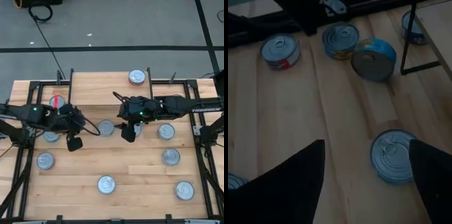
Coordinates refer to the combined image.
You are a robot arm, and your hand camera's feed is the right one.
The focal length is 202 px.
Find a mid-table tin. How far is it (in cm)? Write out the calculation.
Pixel: (393, 155)
Opposite edges: (390, 182), (395, 129)
Size in the image = sqrt((395 - 390)^2 + (182 - 129)^2) = 53 px
Physical size: about 8.5 cm
Depth = focal length * physical size / size in the image = 202 * 8.5 / 53 = 32.4 cm
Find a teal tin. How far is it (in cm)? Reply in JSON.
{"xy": [373, 59], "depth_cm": 38.2}
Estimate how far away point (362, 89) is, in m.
0.422
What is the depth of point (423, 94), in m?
0.401
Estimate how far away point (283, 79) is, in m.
0.454
